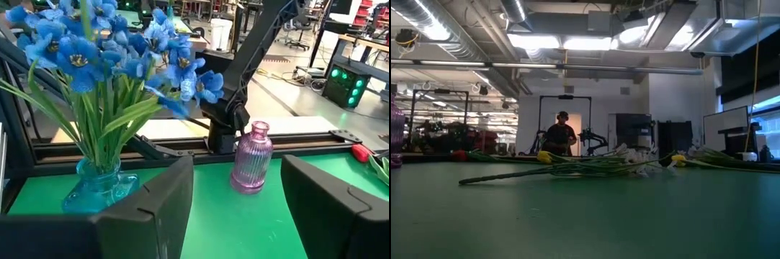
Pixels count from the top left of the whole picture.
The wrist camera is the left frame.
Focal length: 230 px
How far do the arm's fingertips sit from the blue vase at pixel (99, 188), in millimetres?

Something like 200 mm.

